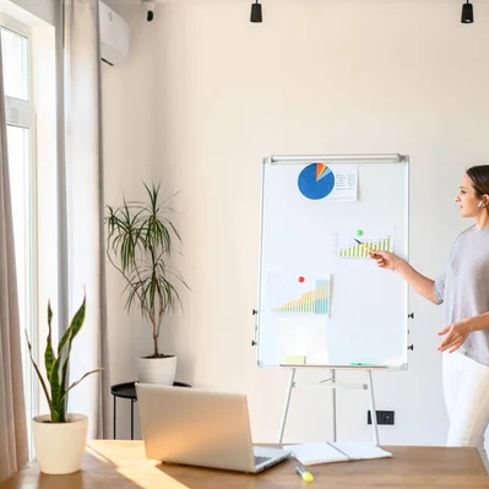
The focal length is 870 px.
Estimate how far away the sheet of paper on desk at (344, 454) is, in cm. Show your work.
Edges: (283, 447), (391, 455)
Real span ~ 31.8 cm
Span in pixels = sqrt((391 - 283)**2 + (455 - 447)**2) = 108 px
Depth = focal length * real span / span in pixels = 870 * 31.8 / 108 = 256.2 cm
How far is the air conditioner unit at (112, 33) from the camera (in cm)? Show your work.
Edges: (110, 7), (113, 66)
Real span ~ 30.6 cm
Span in pixels = sqrt((113 - 110)**2 + (66 - 7)**2) = 59 px
Depth = focal length * real span / span in pixels = 870 * 30.6 / 59 = 451.2 cm
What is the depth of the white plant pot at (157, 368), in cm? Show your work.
Edges: (138, 370), (176, 370)
Real span ~ 20.7 cm
Span in pixels = 176 - 138 = 38 px
Depth = focal length * real span / span in pixels = 870 * 20.7 / 38 = 473.9 cm
